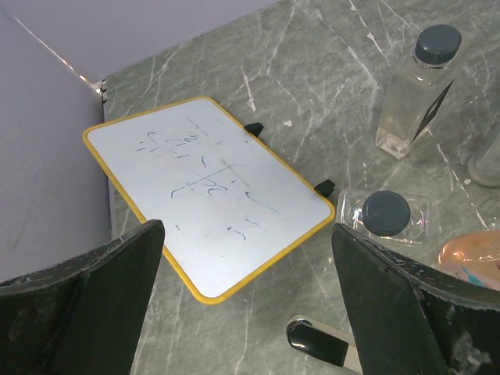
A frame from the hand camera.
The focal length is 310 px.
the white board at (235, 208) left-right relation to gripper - left
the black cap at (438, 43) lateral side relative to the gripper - right
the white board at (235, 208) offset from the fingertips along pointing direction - 13.8 cm
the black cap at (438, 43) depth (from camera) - 27.5 cm
